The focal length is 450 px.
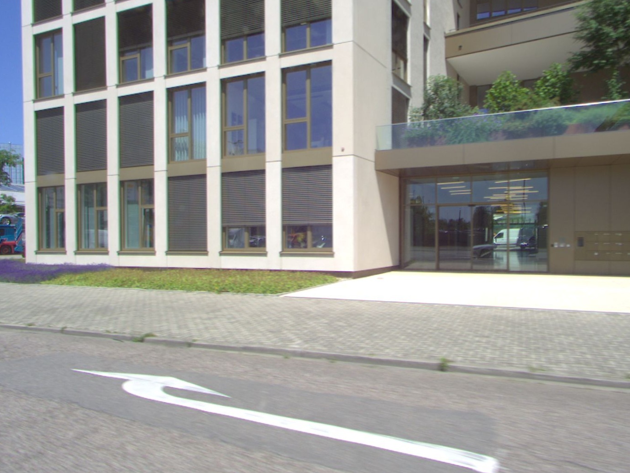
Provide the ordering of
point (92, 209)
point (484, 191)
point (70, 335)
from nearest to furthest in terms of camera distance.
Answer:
1. point (70, 335)
2. point (484, 191)
3. point (92, 209)

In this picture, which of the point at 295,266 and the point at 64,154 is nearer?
the point at 295,266

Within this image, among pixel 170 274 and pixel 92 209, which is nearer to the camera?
pixel 170 274

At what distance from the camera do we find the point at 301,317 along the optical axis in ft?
29.3

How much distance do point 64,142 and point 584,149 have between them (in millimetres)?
21943

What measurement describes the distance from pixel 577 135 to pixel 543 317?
27.5 feet

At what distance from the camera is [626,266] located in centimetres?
1554

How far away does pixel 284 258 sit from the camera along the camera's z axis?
16630mm

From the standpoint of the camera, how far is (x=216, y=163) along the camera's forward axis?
17912 millimetres

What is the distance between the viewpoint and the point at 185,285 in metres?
13.3

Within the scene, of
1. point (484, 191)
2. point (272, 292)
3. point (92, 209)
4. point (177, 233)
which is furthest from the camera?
point (92, 209)

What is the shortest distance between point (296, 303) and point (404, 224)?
9736 mm

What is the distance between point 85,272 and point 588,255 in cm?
1859

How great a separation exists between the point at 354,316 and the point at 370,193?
8417mm

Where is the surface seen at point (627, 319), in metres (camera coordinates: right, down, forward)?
(5.77, 1.47, 8.10)

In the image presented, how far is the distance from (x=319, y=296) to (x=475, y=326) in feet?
14.9

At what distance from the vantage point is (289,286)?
12571 millimetres

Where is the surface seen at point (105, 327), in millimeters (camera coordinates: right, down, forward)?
(-3852, 1617, 8408)

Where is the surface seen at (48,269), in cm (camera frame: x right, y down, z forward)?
(-984, 119, 1697)

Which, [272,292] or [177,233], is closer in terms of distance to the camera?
[272,292]

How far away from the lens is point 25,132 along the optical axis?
22.5 m

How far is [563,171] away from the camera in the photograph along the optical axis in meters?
16.4

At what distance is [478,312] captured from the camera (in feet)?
29.7
